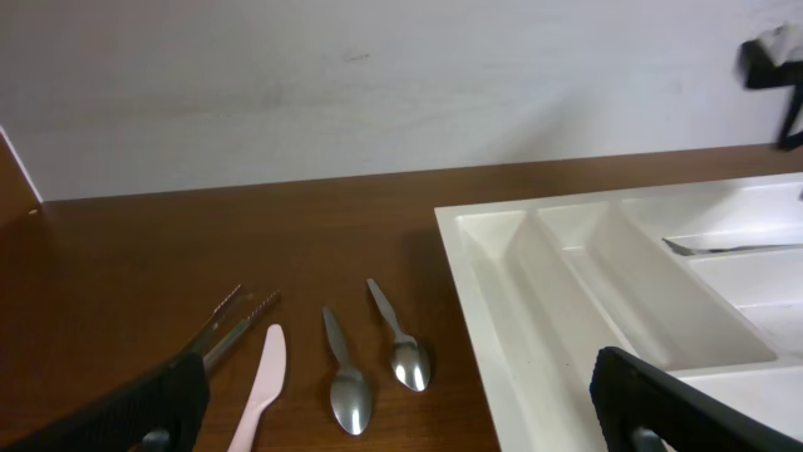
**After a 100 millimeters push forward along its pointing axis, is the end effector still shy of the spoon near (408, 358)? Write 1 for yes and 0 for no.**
1

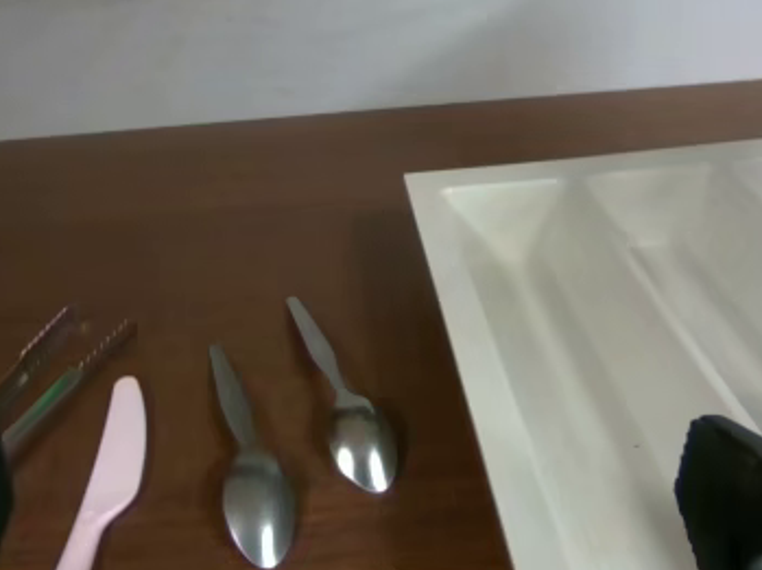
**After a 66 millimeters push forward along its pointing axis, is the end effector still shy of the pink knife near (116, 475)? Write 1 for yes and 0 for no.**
1

